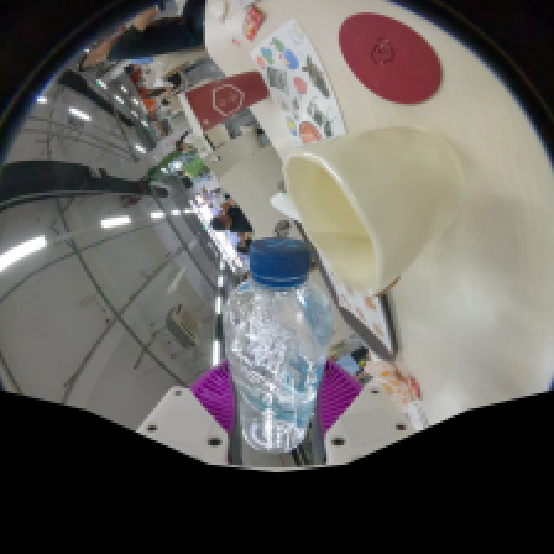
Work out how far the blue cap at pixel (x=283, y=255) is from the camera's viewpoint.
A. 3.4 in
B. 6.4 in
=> A
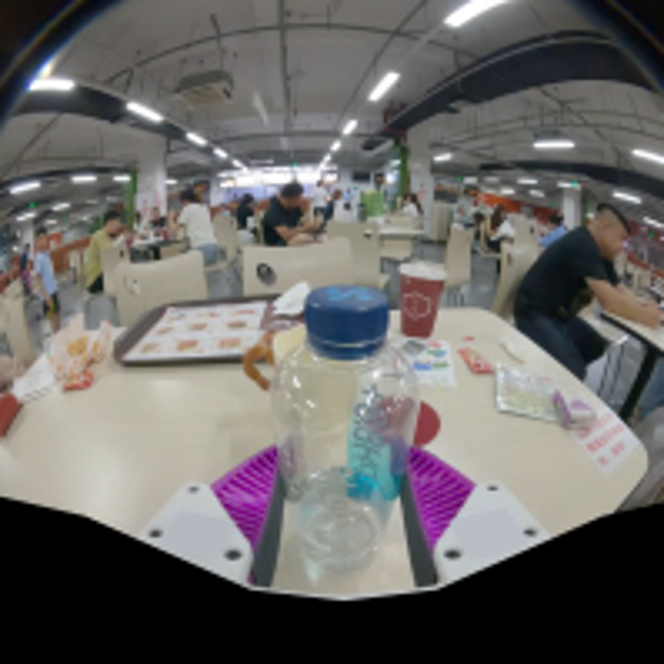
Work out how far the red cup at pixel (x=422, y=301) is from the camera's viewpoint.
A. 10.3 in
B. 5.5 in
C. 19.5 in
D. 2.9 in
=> C
